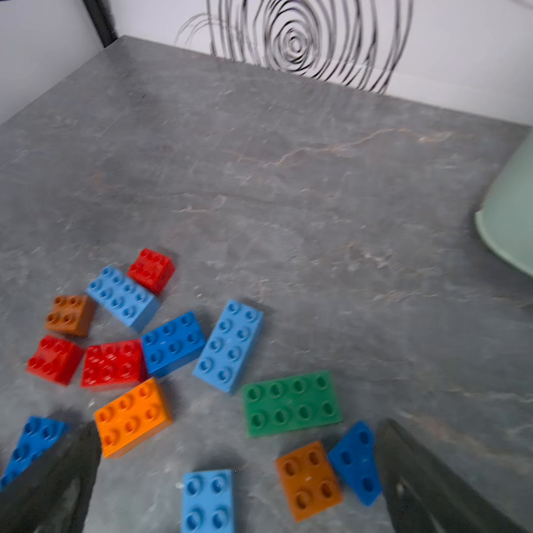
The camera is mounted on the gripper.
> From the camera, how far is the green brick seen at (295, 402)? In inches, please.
8 in
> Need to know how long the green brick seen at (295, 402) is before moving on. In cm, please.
6 cm
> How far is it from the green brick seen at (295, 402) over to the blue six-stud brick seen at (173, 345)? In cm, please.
10 cm
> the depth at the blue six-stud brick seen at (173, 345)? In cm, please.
24 cm
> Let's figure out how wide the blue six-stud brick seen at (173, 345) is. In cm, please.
5 cm
